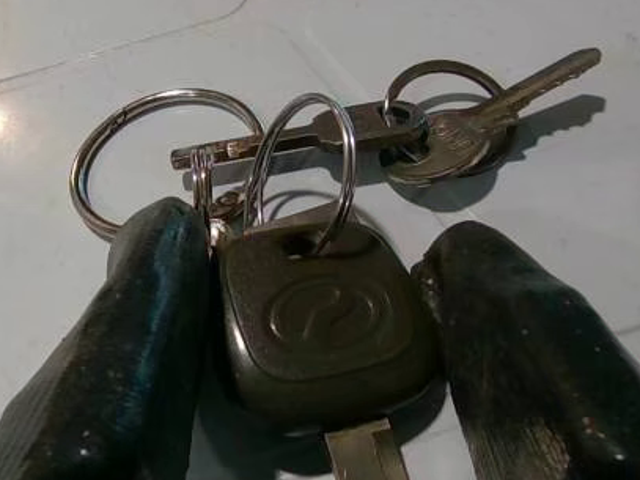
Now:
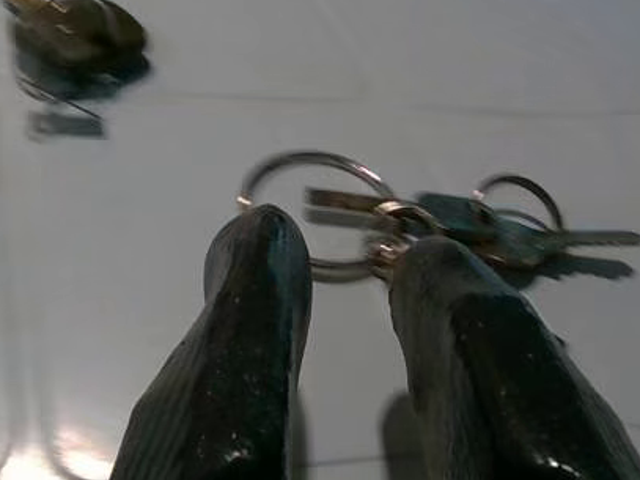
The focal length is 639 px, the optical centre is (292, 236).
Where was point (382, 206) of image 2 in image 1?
moved
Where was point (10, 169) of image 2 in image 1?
out of view
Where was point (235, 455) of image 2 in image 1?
on the gripper
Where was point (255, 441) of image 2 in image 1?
on the gripper
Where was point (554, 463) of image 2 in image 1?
on the gripper
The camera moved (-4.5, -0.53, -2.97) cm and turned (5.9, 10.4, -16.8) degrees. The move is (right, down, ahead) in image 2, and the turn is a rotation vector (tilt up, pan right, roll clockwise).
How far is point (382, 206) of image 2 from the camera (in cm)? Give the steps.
In image 1: it moved, so can't triangulate
Depth by eye ≈ 14.7 cm
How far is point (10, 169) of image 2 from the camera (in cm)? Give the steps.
In image 1: out of view, so can't triangulate
Depth by eye ≈ 14.0 cm
